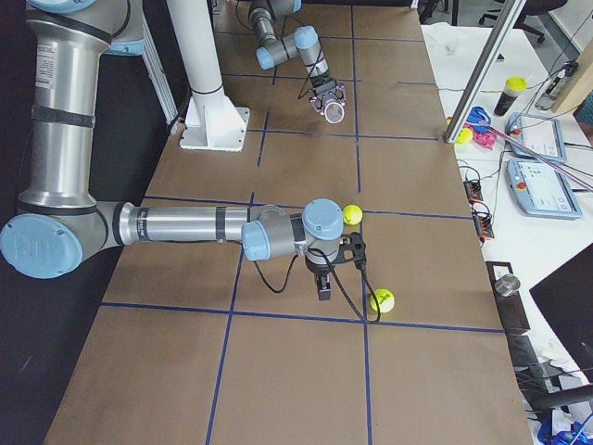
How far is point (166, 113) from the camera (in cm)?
139.4
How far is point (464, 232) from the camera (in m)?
1.182
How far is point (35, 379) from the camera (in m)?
0.920
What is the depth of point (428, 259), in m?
1.123
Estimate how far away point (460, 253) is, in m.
1.136
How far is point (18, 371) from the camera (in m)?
0.855
